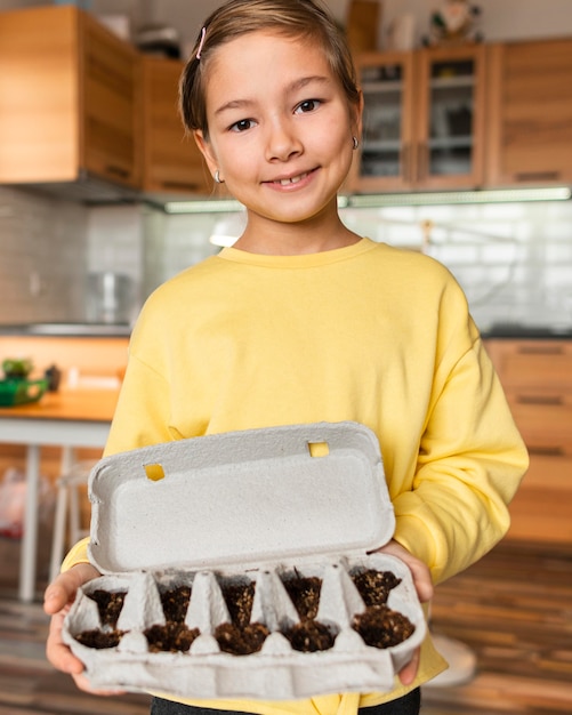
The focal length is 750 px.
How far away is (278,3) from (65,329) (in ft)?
9.47

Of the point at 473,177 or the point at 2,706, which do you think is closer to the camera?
the point at 2,706

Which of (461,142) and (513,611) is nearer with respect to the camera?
(513,611)

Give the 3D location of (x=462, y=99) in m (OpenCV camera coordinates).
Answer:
(0.95, -1.39, 4.03)

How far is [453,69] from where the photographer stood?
4.02 m

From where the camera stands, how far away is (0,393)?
2.57 m

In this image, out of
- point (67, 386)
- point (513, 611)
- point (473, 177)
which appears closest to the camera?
point (513, 611)

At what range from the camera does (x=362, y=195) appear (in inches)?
171

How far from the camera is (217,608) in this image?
656 millimetres

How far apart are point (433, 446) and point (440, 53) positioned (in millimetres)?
3656

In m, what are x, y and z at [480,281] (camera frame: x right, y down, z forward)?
(1.13, -0.44, 4.34)

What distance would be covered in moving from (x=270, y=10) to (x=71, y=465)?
2.53m

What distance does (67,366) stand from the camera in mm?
3504

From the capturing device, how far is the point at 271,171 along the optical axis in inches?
32.3

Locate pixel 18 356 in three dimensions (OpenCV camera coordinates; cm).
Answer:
(-126, 0, 353)

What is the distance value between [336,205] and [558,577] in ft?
8.79

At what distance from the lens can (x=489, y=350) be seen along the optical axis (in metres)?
3.41

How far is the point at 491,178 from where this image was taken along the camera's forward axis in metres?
3.97

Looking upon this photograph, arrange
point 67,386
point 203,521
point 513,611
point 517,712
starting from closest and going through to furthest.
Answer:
point 203,521 < point 517,712 < point 513,611 < point 67,386

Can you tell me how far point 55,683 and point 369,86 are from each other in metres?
3.32

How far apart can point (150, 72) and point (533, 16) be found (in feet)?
7.16

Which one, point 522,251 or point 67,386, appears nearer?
point 67,386

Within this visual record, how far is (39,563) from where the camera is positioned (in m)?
3.11
